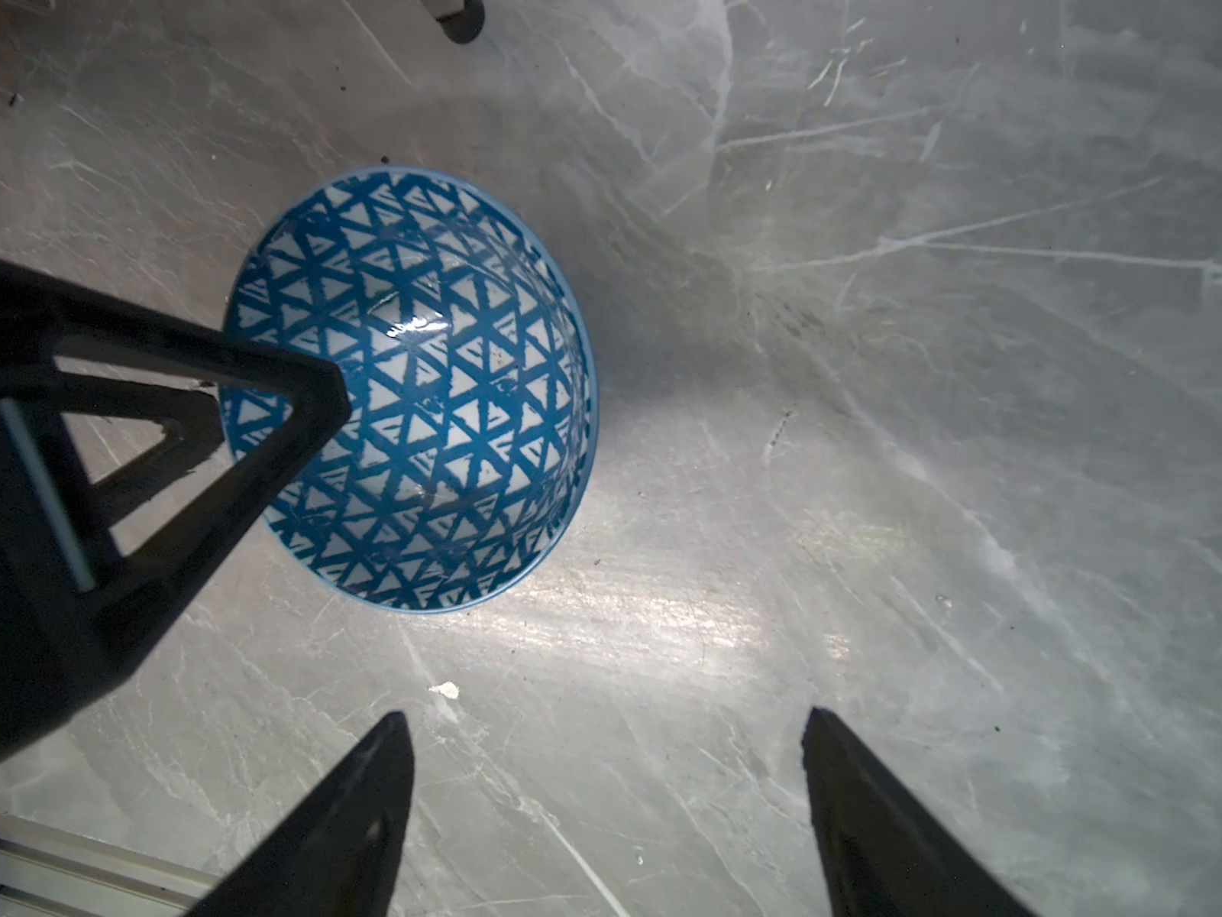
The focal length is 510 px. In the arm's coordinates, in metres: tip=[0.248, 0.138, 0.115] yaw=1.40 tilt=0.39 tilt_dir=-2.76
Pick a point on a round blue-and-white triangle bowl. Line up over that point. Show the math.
Round blue-and-white triangle bowl: at (447, 414)
Going straight down, the gripper lands at: (660, 548)
Error right in the image ≈ -0.078 m
Error up in the image ≈ 0.047 m
Image right, in the arm's axes = (cos(yaw), sin(yaw)) = (cos(1.40), sin(1.40)) = (0.170, 0.985)
Image up, in the arm's axes = (-sin(yaw), cos(yaw)) = (-0.985, 0.170)
Move = error right · image right + error up · image up = -0.078 · (0.170, 0.985) + 0.047 · (-0.985, 0.170) = (-0.060, -0.069) m
Target = tip + move = (0.248, 0.138) + (-0.060, -0.069) = (0.188, 0.069) m
Distance to move = √((-0.060)² + (-0.069)²) = 0.091 m
Lined up before the move (within 0.02 m)? 0.091 ≥ 0.02, so no
